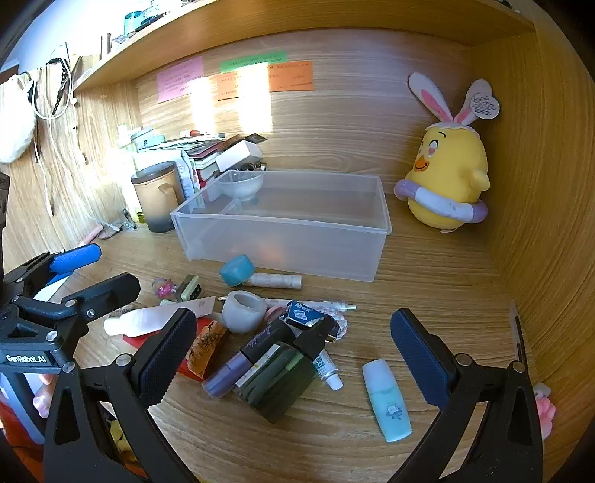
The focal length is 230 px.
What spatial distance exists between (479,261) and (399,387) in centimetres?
23.5

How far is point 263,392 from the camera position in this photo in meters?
0.126

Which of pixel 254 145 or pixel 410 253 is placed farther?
pixel 254 145

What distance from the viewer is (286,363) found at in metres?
0.141

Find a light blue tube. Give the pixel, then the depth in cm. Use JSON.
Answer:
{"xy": [386, 401], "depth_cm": 13.1}

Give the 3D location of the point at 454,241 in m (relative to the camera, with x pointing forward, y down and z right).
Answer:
(0.300, -0.008, 0.255)

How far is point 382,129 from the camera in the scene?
372mm

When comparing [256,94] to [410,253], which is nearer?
[410,253]

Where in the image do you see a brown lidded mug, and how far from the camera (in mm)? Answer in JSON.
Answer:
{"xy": [158, 193], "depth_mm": 327}

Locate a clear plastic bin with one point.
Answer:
(282, 237)

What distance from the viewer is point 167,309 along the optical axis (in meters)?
0.202

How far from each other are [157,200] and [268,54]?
0.342 metres

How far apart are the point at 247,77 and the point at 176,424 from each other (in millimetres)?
541

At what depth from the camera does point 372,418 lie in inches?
5.15

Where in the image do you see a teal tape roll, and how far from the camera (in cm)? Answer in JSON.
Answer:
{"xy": [237, 270], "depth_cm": 24.5}

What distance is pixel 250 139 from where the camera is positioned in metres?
0.415

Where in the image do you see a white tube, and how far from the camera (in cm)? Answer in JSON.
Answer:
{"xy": [148, 317], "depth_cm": 19.7}

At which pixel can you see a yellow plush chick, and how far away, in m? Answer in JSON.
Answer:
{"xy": [450, 178], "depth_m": 0.251}

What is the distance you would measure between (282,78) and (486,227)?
452 mm

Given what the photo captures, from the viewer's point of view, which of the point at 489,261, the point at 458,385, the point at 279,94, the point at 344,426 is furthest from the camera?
the point at 279,94

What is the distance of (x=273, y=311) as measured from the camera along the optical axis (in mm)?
208

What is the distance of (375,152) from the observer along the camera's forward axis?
40.3cm

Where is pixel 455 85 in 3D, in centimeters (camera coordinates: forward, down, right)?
(26.4, -29.9, 30.1)
